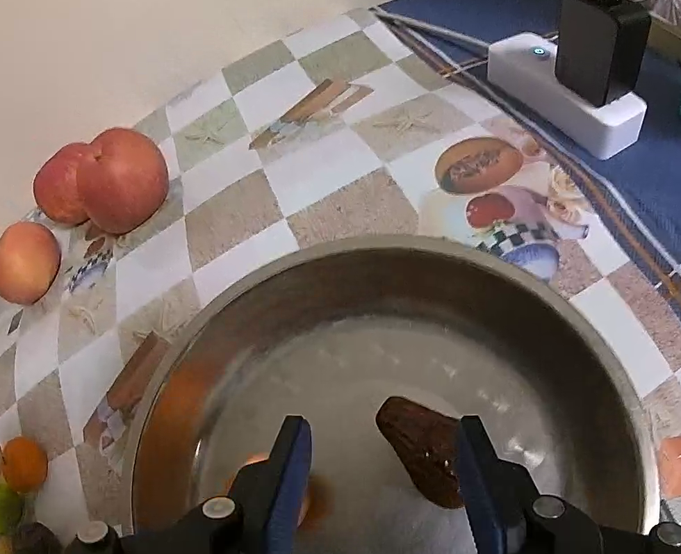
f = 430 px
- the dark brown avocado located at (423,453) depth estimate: 6.0 in.
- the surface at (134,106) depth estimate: 15.2 in.
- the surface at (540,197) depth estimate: 8.3 in.
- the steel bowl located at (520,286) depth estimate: 6.5 in.
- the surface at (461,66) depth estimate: 11.8 in.
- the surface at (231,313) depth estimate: 8.0 in.
